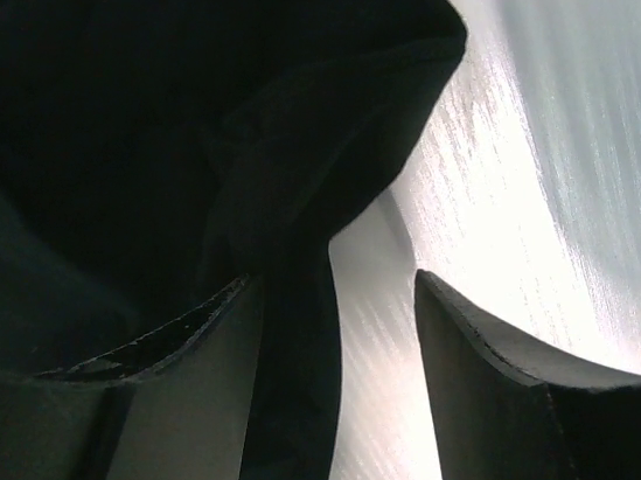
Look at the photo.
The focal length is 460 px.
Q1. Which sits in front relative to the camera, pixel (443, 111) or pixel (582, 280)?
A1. pixel (443, 111)

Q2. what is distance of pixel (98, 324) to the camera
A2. 16.9 cm

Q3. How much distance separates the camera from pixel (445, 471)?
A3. 10.7 cm

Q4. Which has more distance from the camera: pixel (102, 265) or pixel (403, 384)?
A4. pixel (403, 384)

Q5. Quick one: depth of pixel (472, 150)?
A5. 14.9 cm

